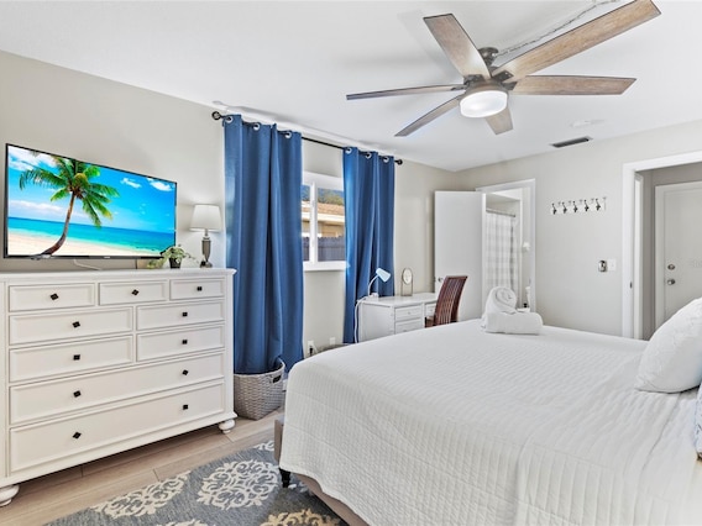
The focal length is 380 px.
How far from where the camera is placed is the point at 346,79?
2.52 metres

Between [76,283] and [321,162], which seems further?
[321,162]

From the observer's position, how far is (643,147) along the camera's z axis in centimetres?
372

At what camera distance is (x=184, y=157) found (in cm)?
285

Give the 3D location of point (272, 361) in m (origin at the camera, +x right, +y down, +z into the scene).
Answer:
(-0.67, 0.84, 3.19)

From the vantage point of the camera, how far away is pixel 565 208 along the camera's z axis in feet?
14.0

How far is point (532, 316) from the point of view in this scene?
2.50 meters

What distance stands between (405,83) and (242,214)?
1589 millimetres

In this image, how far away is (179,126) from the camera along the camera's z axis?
2.82m

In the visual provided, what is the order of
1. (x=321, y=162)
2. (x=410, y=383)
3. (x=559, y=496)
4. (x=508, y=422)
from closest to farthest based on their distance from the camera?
(x=559, y=496) < (x=508, y=422) < (x=410, y=383) < (x=321, y=162)

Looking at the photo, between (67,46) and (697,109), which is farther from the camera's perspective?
(697,109)

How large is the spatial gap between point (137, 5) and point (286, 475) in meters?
2.46

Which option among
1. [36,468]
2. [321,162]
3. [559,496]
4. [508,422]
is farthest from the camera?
[321,162]

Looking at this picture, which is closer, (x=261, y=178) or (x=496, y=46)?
(x=496, y=46)

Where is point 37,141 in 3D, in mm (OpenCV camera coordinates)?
(-1919, -744, 2232)

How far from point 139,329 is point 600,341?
2.76 m

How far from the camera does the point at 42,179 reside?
6.73 feet

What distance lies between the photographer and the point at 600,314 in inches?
159

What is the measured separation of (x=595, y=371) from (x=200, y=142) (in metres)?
2.95

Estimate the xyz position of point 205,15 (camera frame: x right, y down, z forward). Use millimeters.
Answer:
(-726, -1235, 1850)

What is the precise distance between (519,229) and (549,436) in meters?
5.35

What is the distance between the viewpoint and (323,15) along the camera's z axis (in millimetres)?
1862

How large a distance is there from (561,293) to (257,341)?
11.1ft
